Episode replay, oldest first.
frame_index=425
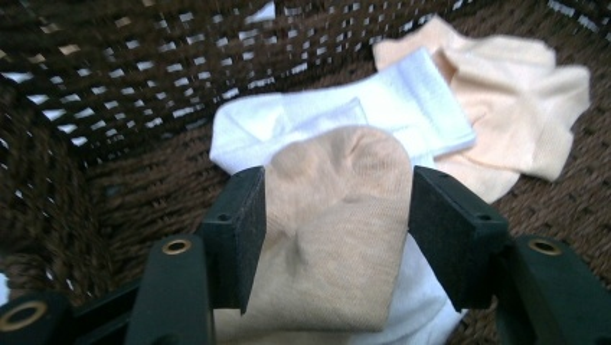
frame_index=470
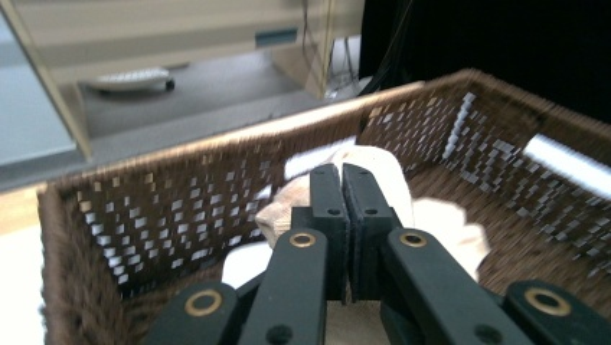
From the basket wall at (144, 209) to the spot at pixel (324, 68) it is 1639 mm.
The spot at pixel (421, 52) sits 1464 mm from the camera.
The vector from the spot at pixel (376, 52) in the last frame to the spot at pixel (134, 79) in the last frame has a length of 1272 mm.
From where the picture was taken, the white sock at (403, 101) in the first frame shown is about 194 mm away.
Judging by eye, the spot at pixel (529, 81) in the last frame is 1104 mm from the camera.
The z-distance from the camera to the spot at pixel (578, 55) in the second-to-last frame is 234 mm.
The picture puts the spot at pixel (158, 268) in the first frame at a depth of 61 mm.
